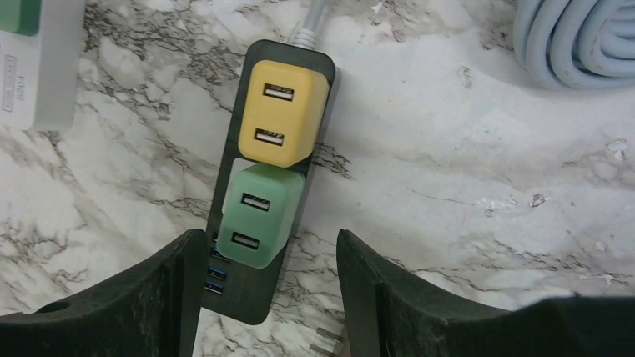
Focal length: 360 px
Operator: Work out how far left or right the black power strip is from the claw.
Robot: 2.2 centimetres left
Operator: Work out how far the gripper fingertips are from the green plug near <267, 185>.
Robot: 2.1 centimetres
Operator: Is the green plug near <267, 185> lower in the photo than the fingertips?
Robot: no
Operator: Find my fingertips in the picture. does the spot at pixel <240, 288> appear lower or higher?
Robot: lower
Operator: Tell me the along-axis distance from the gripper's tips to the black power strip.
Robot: 0.8 centimetres
